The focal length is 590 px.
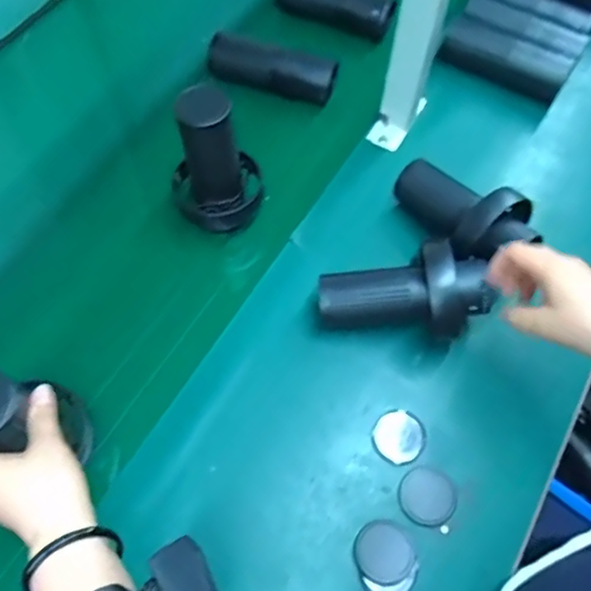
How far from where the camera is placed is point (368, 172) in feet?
2.492

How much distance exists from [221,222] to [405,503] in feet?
1.119

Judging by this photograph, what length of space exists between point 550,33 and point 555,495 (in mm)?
672

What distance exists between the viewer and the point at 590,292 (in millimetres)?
444

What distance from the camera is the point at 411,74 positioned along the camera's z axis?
25.79 inches

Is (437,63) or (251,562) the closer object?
(251,562)

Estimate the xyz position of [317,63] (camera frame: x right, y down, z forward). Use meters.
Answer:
(0.028, -0.298, 0.750)

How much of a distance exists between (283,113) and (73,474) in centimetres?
66.5

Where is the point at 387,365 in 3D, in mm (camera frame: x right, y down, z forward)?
(94, 71, 596)

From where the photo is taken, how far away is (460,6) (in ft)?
2.617

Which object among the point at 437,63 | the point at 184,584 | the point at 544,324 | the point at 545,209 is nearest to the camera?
the point at 184,584

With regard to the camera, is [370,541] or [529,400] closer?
[370,541]

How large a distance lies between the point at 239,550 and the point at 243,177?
0.382m

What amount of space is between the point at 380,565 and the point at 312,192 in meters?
0.613

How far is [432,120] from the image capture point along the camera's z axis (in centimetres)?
75.6

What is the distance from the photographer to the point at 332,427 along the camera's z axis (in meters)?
0.570

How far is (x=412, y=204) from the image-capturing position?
2.134 ft

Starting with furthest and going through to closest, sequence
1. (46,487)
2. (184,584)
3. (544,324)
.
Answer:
(544,324) > (46,487) > (184,584)

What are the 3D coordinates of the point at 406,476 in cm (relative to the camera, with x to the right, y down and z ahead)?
(10.4, 16.9, 54.6)

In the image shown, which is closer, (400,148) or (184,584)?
(184,584)

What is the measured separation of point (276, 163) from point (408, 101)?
31.3cm

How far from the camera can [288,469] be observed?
0.551 meters

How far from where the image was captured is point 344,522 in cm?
52.8
